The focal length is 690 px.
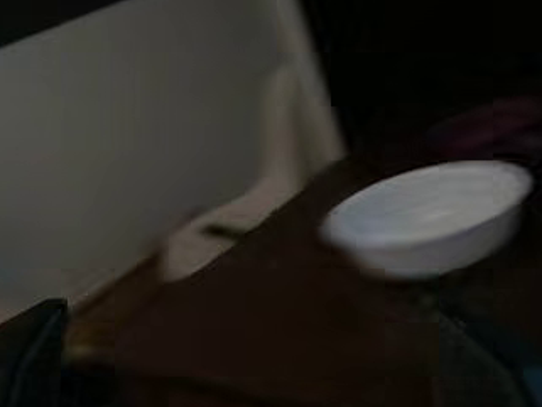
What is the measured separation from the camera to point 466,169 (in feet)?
1.950

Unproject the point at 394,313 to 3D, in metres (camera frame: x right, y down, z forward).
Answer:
(0.085, 0.077, 0.493)

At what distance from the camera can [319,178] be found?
829 mm

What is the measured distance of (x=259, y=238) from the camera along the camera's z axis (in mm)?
719

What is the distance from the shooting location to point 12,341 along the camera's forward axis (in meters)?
0.089

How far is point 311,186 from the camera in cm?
80.9

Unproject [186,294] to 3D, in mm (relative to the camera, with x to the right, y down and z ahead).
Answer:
(-80, 86, 640)

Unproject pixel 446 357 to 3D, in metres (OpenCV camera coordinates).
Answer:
(0.026, 0.023, 0.105)

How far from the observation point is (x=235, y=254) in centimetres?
69.8

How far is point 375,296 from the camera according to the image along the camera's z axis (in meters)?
0.524

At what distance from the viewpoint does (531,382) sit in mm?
84

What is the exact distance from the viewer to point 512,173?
56.3cm
